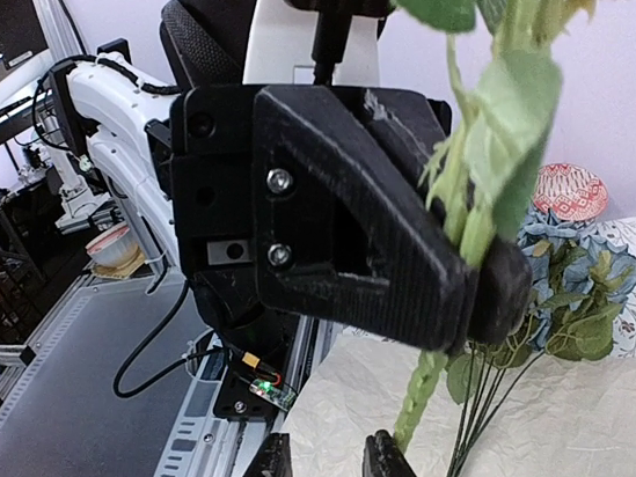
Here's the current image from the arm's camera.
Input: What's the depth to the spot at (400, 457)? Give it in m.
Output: 0.075
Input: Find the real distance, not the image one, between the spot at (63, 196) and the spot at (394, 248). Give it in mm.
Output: 1252
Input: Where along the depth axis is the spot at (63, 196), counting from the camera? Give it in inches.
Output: 40.5
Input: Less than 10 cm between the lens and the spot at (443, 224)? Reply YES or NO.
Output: YES
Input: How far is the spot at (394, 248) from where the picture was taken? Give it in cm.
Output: 6.7
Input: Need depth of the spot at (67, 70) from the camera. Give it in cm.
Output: 31.6
